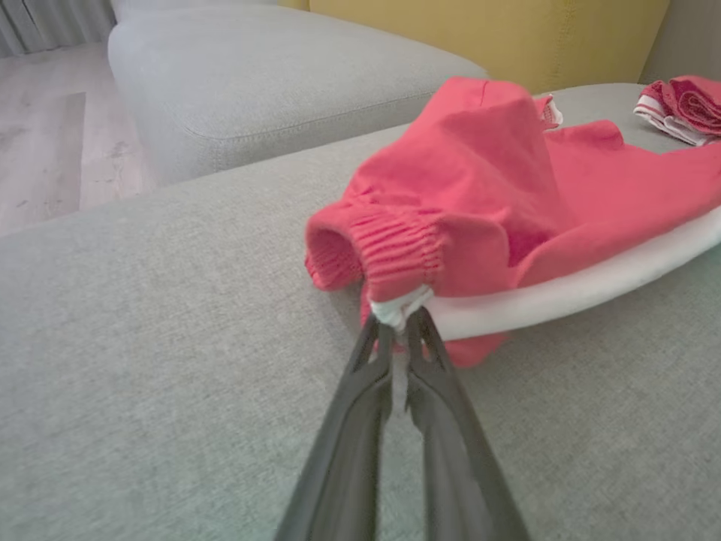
Tell me the distance from the viewpoint to the spot at pixel (105, 129).
Options: 1234 cm | 602 cm | 143 cm | 293 cm
143 cm
The spot at pixel (330, 132) is how far from the camera?
Options: 16 cm | 29 cm | 52 cm
52 cm
How far apart are the spot at pixel (500, 423) and the spot at pixel (101, 249) in real space, point to point?
Options: 24 cm | 37 cm
24 cm
How far from the spot at pixel (490, 395) is the spot at pixel (76, 351)?
Options: 33 cm | 18 cm | 10 cm | 5 cm
18 cm
the spot at pixel (654, 58) or the spot at pixel (490, 395) nearer to camera
Options: the spot at pixel (490, 395) | the spot at pixel (654, 58)
the spot at pixel (490, 395)
